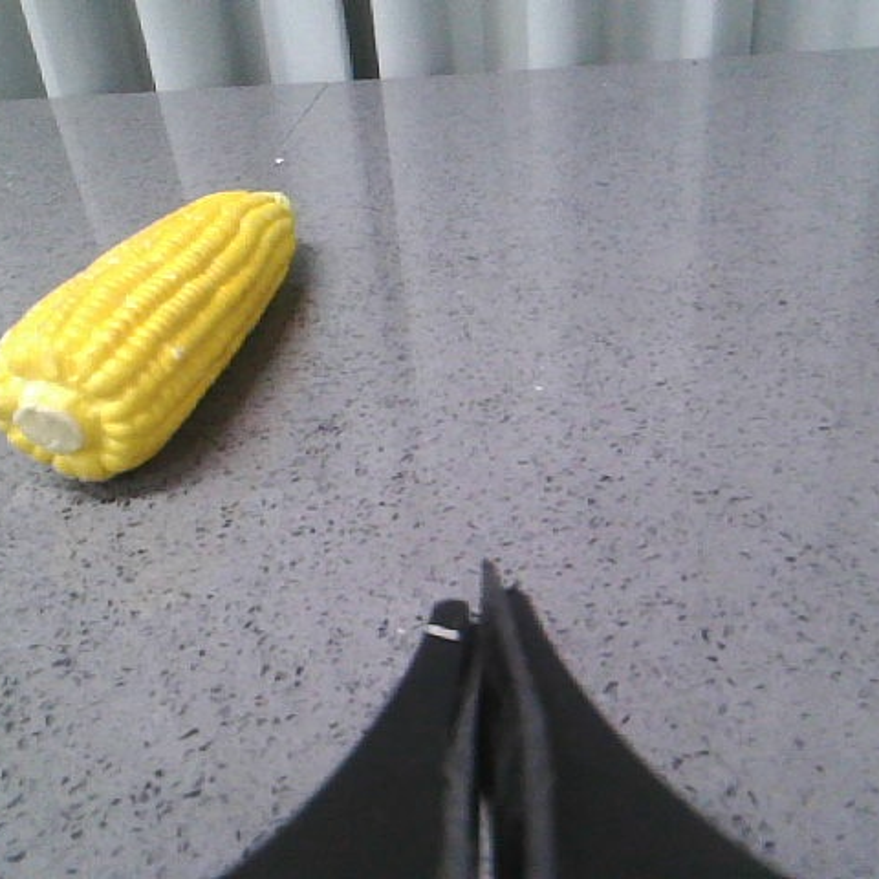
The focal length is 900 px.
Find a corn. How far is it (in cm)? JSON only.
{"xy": [145, 334], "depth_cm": 24.6}
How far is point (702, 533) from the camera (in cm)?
22.2
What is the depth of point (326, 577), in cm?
21.8
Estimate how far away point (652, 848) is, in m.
0.063
